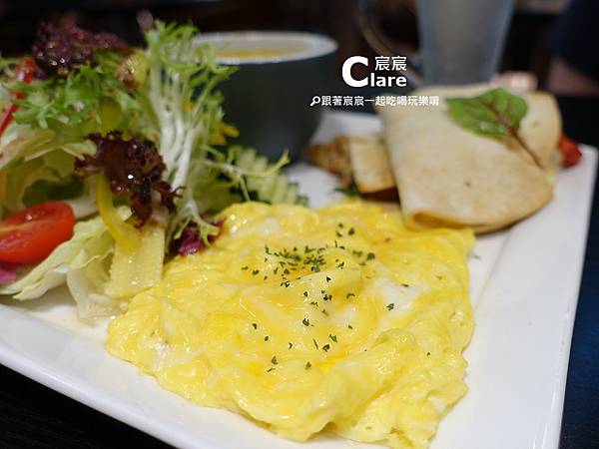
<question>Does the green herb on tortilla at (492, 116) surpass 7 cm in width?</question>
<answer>Nope</answer>
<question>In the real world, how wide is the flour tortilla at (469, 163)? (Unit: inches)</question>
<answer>3.6 in</answer>
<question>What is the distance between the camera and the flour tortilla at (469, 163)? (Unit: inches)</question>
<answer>19.7 in</answer>
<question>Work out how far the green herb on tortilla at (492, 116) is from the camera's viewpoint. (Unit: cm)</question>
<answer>52.2 cm</answer>
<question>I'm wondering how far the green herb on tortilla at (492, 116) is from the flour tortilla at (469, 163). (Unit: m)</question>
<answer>0.041 m</answer>
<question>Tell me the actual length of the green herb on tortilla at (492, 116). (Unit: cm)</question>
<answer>6.5 cm</answer>
